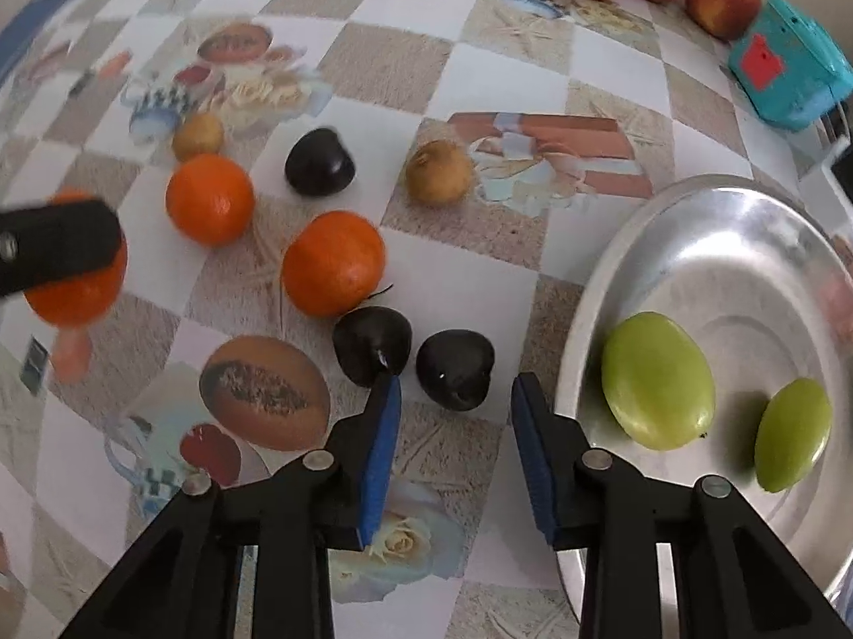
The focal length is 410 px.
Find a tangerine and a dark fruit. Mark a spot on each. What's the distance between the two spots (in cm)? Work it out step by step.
Tangerine: pixel (330, 269), depth: about 12.0 cm
Dark fruit: pixel (371, 338), depth: about 12.3 cm
Difference across the image: about 2.4 cm
Depth difference = 12.3 - 12.0 = 0.3 cm
Straight-line distance = sqrt(difference across the image^2 + depth difference^2) = sqrt(2.4^2 + 0.3^2) = 2.4 cm
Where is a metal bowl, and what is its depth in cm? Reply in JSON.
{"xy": [716, 254], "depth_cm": 16.8}
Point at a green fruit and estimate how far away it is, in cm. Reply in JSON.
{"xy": [657, 382], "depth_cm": 11.6}
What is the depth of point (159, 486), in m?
0.110
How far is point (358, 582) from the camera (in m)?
0.111
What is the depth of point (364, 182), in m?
0.164
